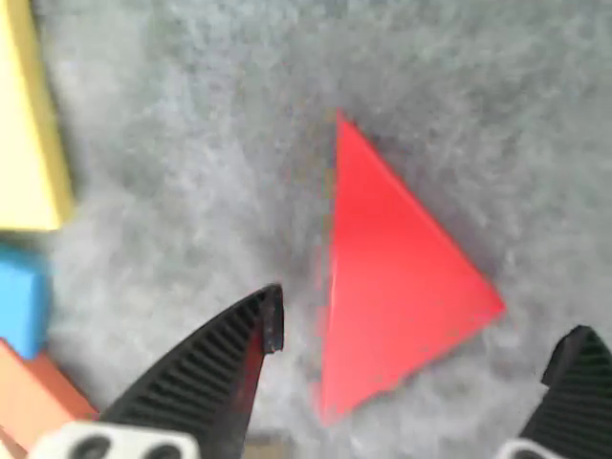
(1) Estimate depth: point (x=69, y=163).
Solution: 11.3 centimetres
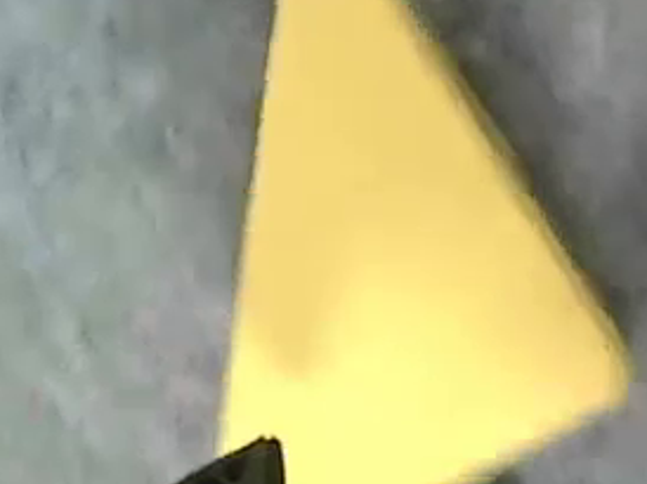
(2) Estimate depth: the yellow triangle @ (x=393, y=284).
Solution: 12.8 centimetres
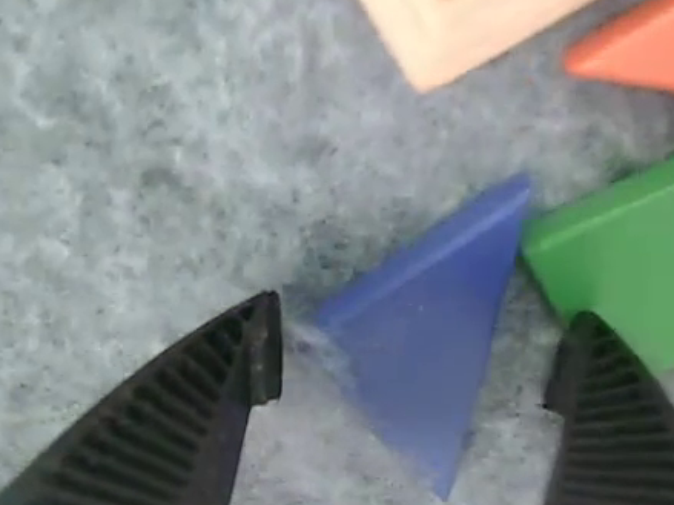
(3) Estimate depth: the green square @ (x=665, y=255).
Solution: 10.7 centimetres
